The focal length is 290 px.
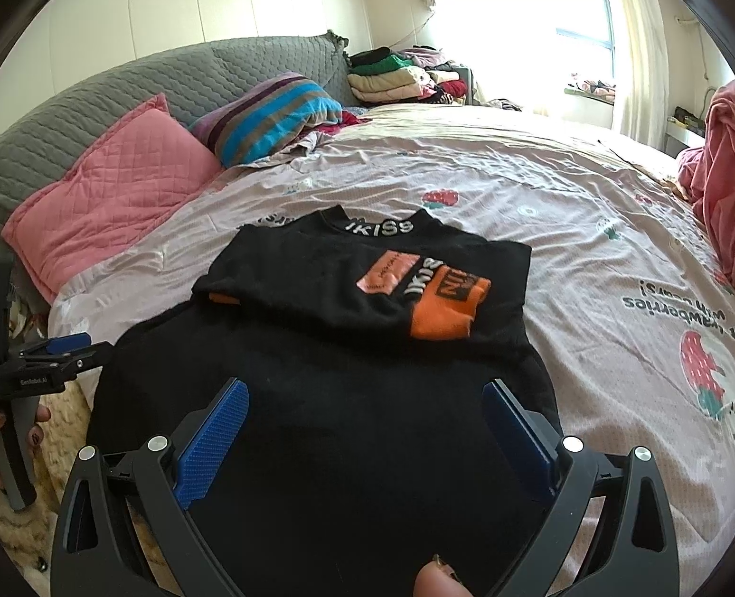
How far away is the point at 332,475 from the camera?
15.2cm

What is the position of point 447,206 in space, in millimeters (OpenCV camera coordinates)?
(126, -145, 430)

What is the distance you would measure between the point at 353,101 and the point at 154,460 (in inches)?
82.52

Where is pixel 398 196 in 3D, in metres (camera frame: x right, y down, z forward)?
(0.053, -0.173, 0.470)

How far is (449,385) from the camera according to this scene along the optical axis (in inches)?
7.77

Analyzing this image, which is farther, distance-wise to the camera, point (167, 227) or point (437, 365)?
point (167, 227)

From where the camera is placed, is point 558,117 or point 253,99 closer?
point 253,99

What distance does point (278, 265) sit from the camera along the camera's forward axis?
0.319 metres

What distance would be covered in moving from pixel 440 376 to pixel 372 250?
0.585ft

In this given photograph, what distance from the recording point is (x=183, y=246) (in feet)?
1.520

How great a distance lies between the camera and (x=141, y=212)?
22.90 inches

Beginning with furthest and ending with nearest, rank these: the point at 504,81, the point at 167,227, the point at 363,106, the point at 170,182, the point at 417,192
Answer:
the point at 504,81 → the point at 363,106 → the point at 170,182 → the point at 167,227 → the point at 417,192

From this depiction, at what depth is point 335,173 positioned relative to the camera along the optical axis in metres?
0.591

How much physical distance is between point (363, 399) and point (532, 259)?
0.859 ft

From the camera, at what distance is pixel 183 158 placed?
0.668 metres

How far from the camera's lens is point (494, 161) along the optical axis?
55.2 cm

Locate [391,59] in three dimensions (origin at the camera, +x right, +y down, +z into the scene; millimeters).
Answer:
(156, -1549, 1407)

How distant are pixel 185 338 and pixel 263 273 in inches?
4.43

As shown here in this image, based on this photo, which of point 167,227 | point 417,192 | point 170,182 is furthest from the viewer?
point 170,182

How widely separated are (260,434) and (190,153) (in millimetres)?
874

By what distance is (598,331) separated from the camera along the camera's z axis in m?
0.213

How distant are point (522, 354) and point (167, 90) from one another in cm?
123.5
